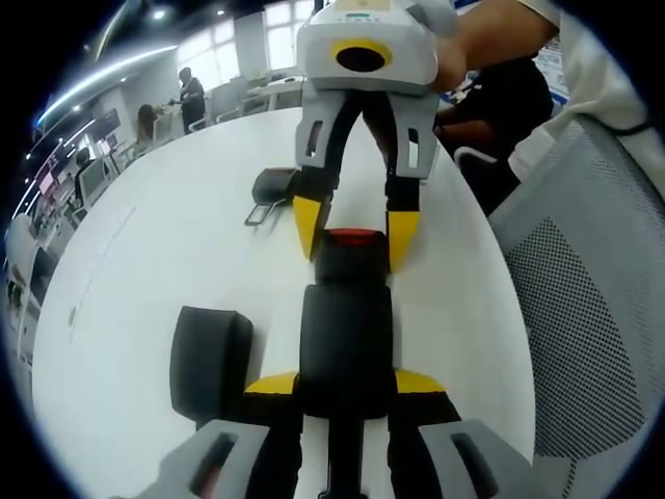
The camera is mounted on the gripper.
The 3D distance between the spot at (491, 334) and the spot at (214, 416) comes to 0.196 m.
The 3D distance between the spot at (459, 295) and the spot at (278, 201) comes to 0.189 m.
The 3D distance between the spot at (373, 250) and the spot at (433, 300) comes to 0.061 m.
